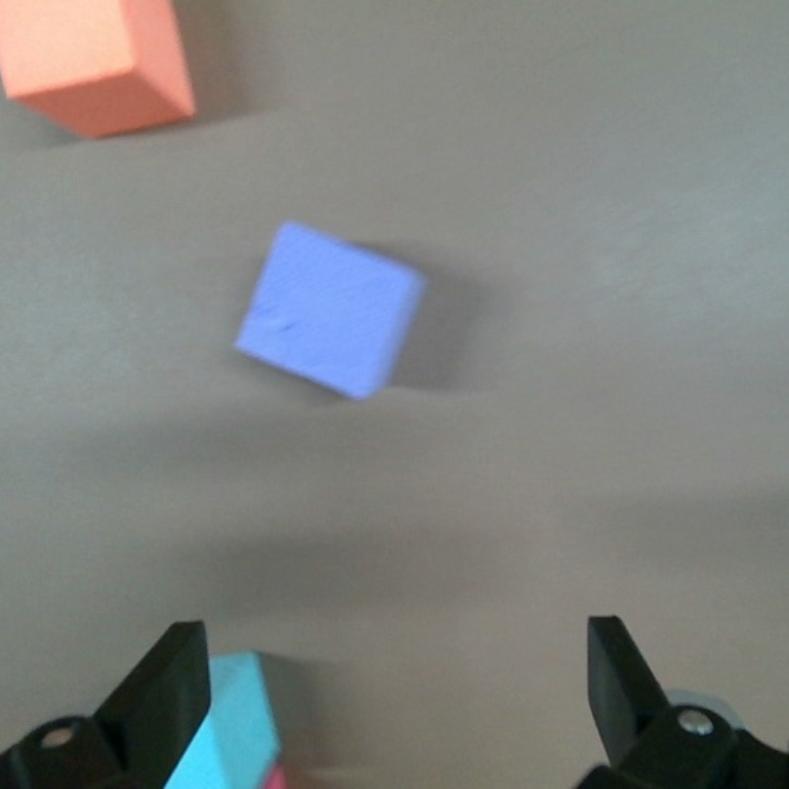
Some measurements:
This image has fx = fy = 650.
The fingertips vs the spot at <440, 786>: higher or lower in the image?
higher
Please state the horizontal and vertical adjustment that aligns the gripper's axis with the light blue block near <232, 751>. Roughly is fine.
left: 0.09 m and down: 0.13 m
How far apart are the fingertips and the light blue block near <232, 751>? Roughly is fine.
0.21 m
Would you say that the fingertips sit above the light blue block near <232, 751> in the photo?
yes
